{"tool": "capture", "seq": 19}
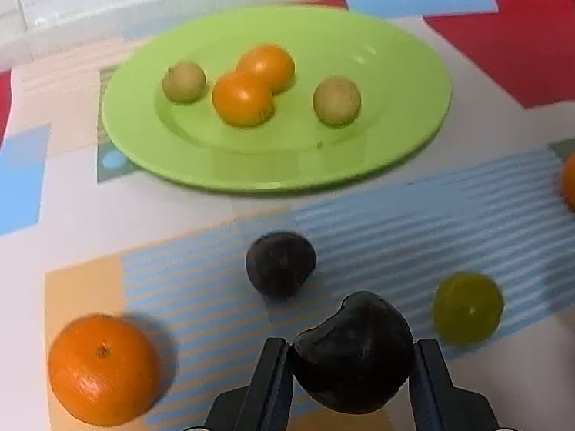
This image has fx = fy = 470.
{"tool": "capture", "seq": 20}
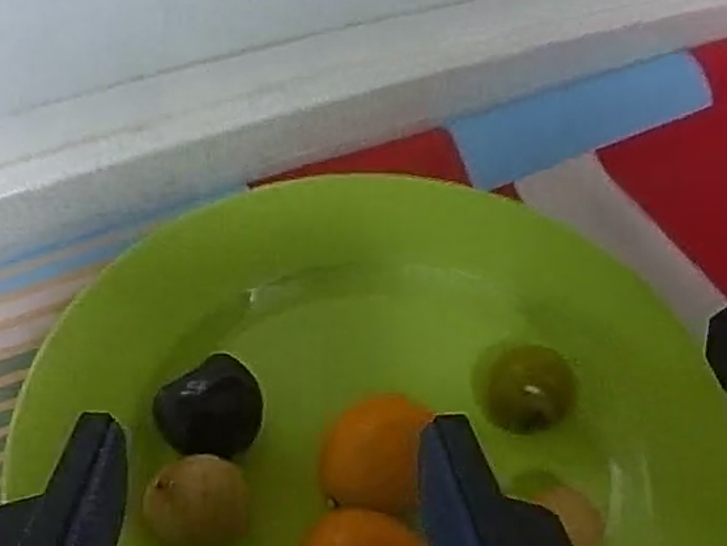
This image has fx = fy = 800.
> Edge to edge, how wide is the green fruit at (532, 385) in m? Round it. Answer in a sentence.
I'd estimate 0.03 meters.
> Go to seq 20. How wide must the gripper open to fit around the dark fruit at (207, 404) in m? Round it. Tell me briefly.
0.03 meters wide.
